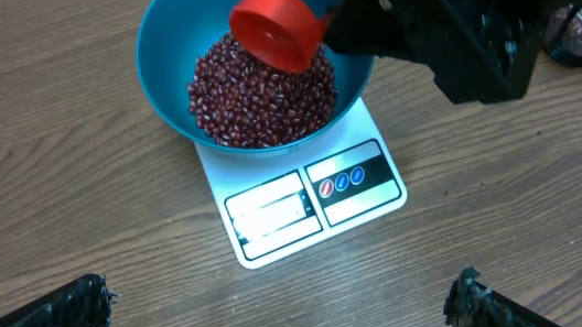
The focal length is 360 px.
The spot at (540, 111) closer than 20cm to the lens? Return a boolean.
false
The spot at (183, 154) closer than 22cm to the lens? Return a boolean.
false
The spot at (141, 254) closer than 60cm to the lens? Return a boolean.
true
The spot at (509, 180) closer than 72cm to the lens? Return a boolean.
true
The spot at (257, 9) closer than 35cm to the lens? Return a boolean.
true
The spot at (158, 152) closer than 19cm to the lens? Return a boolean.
false
